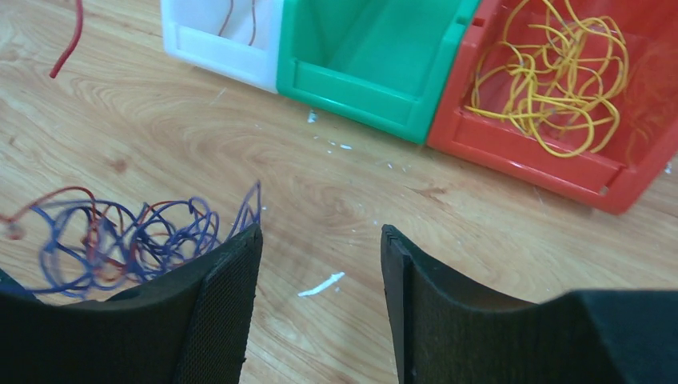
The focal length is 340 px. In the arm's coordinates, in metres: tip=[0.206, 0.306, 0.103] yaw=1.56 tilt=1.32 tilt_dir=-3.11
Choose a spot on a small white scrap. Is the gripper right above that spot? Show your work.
Small white scrap: at (335, 278)
Going straight down, the gripper lands at: (348, 277)
Gap right in the image ≈ -0.009 m
Gap up in the image ≈ 0.000 m
Image right, in the arm's axes = (cos(yaw), sin(yaw)) = (cos(1.56), sin(1.56)) = (0.011, 1.000)
Image up, in the arm's axes = (-sin(yaw), cos(yaw)) = (-1.000, 0.011)
Move = gap right × image right + gap up × image up = -0.009 × (0.011, 1.000) + 0.000 × (-1.000, 0.011) = (0.000, -0.009) m
Target = tip + move = (0.206, 0.306) + (0.000, -0.009) = (0.206, 0.297) m
Length of the move = √(0.000² + (-0.009)²) = 0.009 m
Lined up (within 0.02 m)? 0.009 < 0.02, so yes
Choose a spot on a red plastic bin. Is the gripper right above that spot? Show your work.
Red plastic bin: at (604, 179)
Going straight down, the gripper lands at: (348, 277)
Gap right in the image ≈ 0.152 m
Gap up in the image ≈ 0.042 m
Image right, in the arm's axes = (cos(yaw), sin(yaw)) = (cos(1.56), sin(1.56)) = (0.011, 1.000)
Image up, in the arm's axes = (-sin(yaw), cos(yaw)) = (-1.000, 0.011)
Move = gap right × image right + gap up × image up = 0.152 × (0.011, 1.000) + 0.042 × (-1.000, 0.011) = (-0.040, 0.152) m
Target = tip + move = (0.206, 0.306) + (-0.040, 0.152) = (0.166, 0.458) m
Length of the move = √((-0.040)² + 0.152²) = 0.157 m
Lined up (within 0.02 m)? 0.157 ≥ 0.02, so no
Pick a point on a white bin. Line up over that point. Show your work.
White bin: at (193, 18)
Going straight down, the gripper lands at: (348, 277)
Gap right in the image ≈ -0.129 m
Gap up in the image ≈ 0.223 m
Image right, in the arm's axes = (cos(yaw), sin(yaw)) = (cos(1.56), sin(1.56)) = (0.011, 1.000)
Image up, in the arm's axes = (-sin(yaw), cos(yaw)) = (-1.000, 0.011)
Move = gap right × image right + gap up × image up = -0.129 × (0.011, 1.000) + 0.223 × (-1.000, 0.011) = (-0.224, -0.127) m
Target = tip + move = (0.206, 0.306) + (-0.224, -0.127) = (-0.018, 0.179) m
Length of the move = √((-0.224)² + (-0.127)²) = 0.257 m
Lined up already (within 0.02 m)? 0.257 ≥ 0.02, so no
